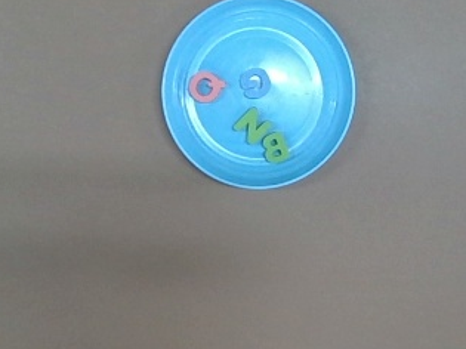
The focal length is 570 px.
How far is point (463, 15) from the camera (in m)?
0.595
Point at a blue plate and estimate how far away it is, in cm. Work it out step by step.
Pixel: (258, 89)
Opposite edges: (161, 91), (354, 91)
Apparent size = 354 - 161 = 193 px
Physical size ≈ 19.7 cm
Depth = focal length * physical size / apparent size = 570 * 19.7 / 193 = 58.2 cm
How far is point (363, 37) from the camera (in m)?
0.599
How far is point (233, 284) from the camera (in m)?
0.639
